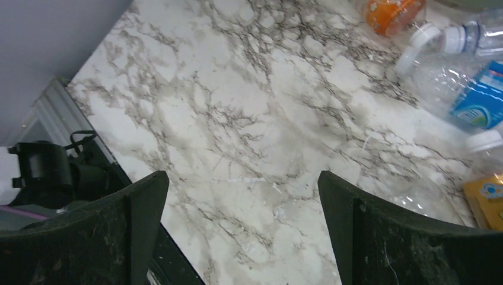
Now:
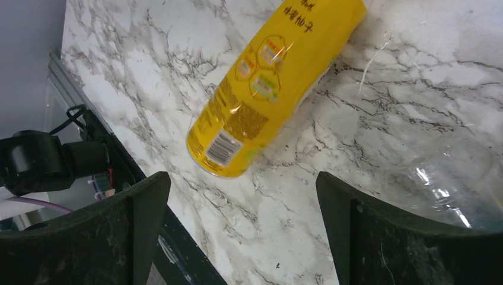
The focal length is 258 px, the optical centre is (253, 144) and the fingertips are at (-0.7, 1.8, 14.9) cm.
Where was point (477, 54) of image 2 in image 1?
[424, 142]
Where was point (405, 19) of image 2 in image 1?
[388, 118]
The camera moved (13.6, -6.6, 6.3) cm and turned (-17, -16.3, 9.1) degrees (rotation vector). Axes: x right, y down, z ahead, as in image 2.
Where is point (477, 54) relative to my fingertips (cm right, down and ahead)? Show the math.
In image 1: (424, 142)
Lens distortion: small
With the camera's turn undone = (424, 142) rotated by (17, 16.3, -9.1) degrees = (569, 3)
Parallax in x = 569 - 477 = 92 px
Pixels from centre = 569 - 253 = 316 px
Depth = (focal length × move right - pixels from centre × move ahead) / parallax = (258 × 13.6 - 316 × 6.3) / 92 = (3508.8 - 1990.8) / 92 = 1518 / 92 = 16.5 cm
Right of the camera ≈ 14.5 cm
Down from the camera ≈ -5.8 cm
Offset = (right, down, depth) - fingertips = (14.5, -5.8, 16.5) - (-0.7, 1.8, 14.9) = (15.2, -7.6, 1.6) cm
Between the fingers? no
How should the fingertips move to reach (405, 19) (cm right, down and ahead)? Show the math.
In image 1: (388, 118)
Lens distortion: small
With the camera's turn undone = (388, 118) rotated by (17, 16.3, -9.1) degrees = (509, -19)
Parallax in x = 509 - 405 = 104 px
Pixels from centre = 509 - 253 = 256 px
Depth = (focal length × move right - pixels from centre × move ahead) / parallax = (258 × 13.6 - 256 × 6.3) / 104 = (3508.8 - 1612.8) / 104 = 1896 / 104 = 18.2 cm
Right of the camera ≈ 10.8 cm
Down from the camera ≈ -9.0 cm
Offset = (right, down, depth) - fingertips = (10.8, -9.0, 18.2) - (-0.7, 1.8, 14.9) = (11.5, -10.8, 3.3) cm
Between the fingers? no
